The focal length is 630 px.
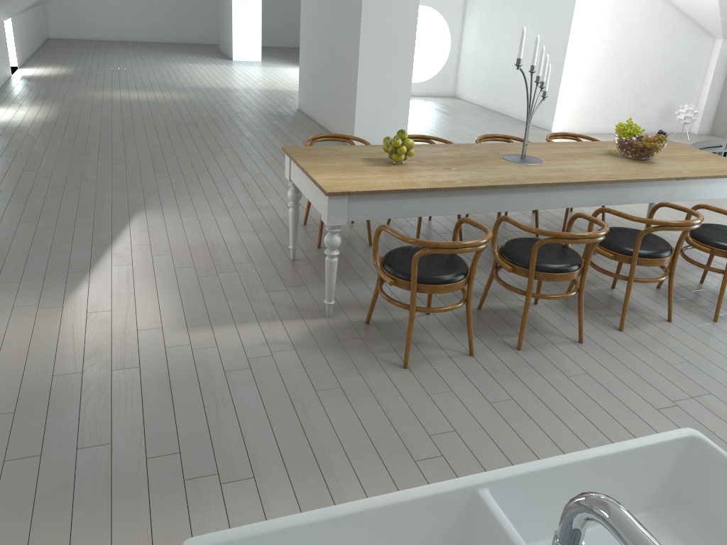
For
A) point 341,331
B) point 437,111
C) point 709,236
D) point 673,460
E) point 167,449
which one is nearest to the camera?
point 673,460

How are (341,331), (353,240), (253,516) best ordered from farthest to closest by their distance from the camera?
(353,240) > (341,331) > (253,516)

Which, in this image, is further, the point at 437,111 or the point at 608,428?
the point at 437,111

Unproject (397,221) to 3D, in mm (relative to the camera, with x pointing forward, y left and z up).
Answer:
(5376, -294, 278)

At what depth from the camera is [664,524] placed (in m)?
1.22

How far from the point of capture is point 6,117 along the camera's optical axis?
8015mm

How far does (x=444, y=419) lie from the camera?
2.90m

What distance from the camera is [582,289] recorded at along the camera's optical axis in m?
3.54

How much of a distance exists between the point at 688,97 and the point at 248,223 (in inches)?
323

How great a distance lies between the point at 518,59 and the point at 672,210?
339cm

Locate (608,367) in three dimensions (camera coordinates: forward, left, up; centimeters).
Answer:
(342, -133, -62)

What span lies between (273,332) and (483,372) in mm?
1164

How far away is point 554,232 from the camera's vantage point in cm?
321

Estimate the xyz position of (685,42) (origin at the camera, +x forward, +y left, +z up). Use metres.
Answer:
(9.62, -4.92, 3.22)

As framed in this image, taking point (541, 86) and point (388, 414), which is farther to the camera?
point (541, 86)

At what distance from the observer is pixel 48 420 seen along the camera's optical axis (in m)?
2.71

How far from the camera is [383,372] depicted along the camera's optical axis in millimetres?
3223

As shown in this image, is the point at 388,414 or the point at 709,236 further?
the point at 709,236

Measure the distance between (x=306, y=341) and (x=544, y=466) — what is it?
2391 mm

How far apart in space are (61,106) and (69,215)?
468 centimetres

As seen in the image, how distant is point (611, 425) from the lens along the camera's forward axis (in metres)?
2.94

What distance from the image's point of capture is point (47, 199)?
5292 millimetres

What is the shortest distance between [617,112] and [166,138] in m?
6.67
